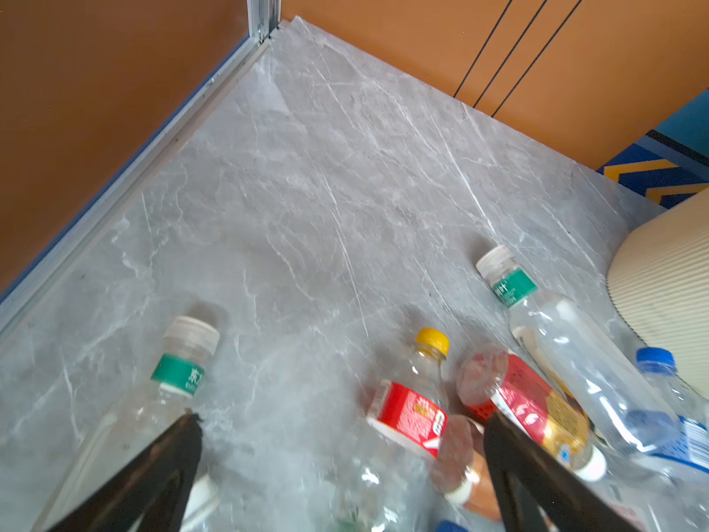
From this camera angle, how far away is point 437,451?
23.2 centimetres

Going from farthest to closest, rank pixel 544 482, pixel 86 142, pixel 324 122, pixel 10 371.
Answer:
pixel 324 122
pixel 86 142
pixel 10 371
pixel 544 482

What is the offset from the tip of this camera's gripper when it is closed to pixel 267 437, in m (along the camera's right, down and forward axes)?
(-0.070, 0.087, 0.158)

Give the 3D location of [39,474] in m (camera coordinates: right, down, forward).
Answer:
(-0.227, 0.141, 0.208)

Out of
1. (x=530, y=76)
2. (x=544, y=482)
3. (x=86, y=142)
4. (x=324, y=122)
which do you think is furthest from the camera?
(x=530, y=76)

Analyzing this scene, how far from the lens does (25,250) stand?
0.899 feet

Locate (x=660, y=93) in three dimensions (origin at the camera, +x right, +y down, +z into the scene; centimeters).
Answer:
(41.6, -22.0, 41.9)

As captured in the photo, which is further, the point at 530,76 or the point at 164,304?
the point at 530,76

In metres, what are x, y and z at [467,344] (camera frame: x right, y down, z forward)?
(0.124, 0.080, 0.334)

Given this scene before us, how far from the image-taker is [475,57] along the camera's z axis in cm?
45.3

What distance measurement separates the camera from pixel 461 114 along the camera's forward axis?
0.48 meters

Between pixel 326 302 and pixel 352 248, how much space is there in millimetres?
68

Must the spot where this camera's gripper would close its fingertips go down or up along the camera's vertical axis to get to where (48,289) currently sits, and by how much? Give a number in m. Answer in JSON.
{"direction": "up", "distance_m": 0.030}

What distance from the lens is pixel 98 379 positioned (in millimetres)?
238

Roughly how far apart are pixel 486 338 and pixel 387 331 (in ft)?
0.39

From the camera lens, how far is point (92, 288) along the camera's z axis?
26.0cm

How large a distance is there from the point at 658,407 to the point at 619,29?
41.2 cm

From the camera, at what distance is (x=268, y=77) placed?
1.342 ft

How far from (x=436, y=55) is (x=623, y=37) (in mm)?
231

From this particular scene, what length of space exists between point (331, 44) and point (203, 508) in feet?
1.85

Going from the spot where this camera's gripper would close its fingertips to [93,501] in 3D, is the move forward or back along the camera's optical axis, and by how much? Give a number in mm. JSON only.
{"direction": "back", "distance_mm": 36}

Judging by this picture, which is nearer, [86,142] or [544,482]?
[544,482]

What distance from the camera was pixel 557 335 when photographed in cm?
30.6

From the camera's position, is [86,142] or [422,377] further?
[86,142]

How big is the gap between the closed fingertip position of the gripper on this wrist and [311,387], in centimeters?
19.3

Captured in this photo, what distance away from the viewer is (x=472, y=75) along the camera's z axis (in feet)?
1.55

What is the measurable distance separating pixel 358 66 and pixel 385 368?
424 millimetres
